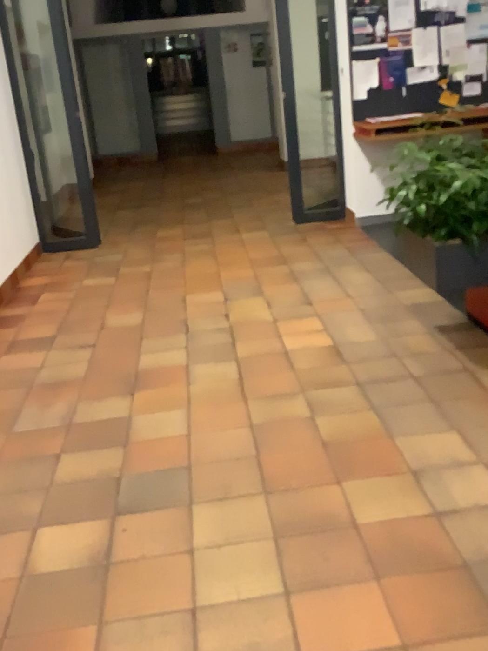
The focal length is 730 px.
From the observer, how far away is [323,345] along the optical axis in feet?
12.1

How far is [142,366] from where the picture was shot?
3.68m

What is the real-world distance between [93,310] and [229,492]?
93.2 inches

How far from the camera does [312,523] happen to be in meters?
2.32

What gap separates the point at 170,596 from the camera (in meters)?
2.08

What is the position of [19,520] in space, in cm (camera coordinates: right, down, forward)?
(-75, 65, 252)

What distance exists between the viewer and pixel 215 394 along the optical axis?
329 centimetres

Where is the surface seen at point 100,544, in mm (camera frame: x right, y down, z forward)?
(-448, 680, 2340)

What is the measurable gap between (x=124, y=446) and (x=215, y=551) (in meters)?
0.79

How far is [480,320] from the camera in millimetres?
3615

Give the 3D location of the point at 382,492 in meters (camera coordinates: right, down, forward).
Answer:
(0.46, 0.55, 2.43)

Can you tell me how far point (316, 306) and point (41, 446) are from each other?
188cm

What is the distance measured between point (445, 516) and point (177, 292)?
2.82 metres

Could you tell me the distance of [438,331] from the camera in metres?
3.75

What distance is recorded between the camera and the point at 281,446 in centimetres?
279

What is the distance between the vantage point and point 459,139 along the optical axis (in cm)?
359

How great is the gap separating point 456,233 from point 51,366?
2127mm
